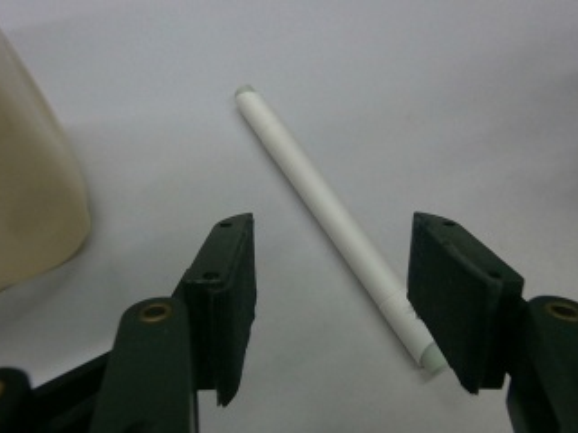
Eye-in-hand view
the round pen at (335, 217) z distance from camera = 158 millimeters
estimated 3D distance, the round pen at (335, 217) to the point at (313, 165) = 28 millimeters
distance from the point at (18, 349) to the point at (141, 143) = 97 millimeters
sensor-to-point at (141, 143) distance = 186 millimeters
range the point at (132, 139) to the point at (129, 325) = 144 millimeters
range to the point at (69, 242) = 142 millimeters
extra depth of the point at (132, 139) over the point at (18, 349) = 47 millimeters
3D distance between the point at (69, 242) and the point at (275, 145) = 90 millimeters
